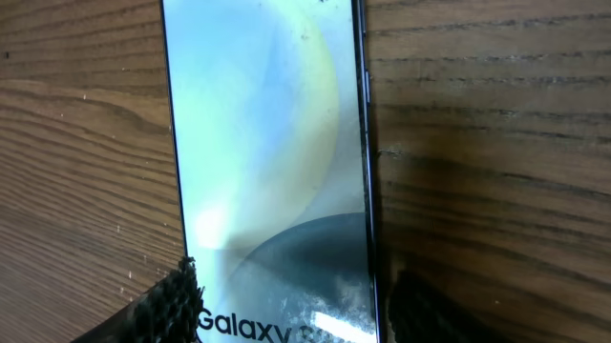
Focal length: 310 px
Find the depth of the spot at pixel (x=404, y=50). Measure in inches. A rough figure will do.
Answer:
4 inches.
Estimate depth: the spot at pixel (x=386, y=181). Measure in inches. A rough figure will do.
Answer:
4 inches.
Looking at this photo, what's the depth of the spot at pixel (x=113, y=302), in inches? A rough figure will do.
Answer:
6 inches.
